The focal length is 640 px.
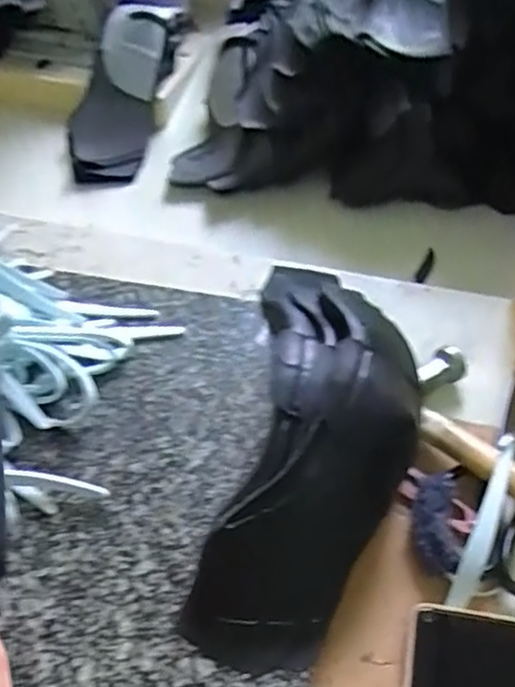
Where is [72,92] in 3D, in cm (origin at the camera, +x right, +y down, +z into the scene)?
(-19.5, -26.1, 78.4)

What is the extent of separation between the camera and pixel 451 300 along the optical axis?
1.802ft

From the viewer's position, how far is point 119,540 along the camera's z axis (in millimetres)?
397

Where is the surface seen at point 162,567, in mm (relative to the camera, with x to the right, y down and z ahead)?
(-59, 140, 384)

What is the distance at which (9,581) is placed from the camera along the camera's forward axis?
0.380 metres

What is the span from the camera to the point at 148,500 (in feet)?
1.364

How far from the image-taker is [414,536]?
398 millimetres

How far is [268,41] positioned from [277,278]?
0.276m

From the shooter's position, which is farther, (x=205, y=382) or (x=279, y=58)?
(x=279, y=58)

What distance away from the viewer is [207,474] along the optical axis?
0.429 m

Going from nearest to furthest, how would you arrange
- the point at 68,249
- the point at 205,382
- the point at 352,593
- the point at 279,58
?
the point at 352,593, the point at 205,382, the point at 68,249, the point at 279,58

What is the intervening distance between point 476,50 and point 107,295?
15.52 inches

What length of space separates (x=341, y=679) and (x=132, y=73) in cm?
63.2

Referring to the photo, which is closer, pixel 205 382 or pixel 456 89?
pixel 205 382

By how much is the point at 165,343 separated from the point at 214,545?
194mm

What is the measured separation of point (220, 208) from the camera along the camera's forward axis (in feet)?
2.199

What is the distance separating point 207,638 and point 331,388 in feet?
0.533

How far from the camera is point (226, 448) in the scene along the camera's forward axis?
0.443 metres

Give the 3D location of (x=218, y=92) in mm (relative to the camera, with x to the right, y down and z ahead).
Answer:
(-35, -247, 722)

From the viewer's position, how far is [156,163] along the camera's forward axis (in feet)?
2.349

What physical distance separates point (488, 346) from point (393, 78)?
28.0cm

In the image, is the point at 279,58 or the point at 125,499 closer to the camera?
the point at 125,499

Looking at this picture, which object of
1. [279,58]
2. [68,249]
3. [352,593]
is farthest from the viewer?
[279,58]
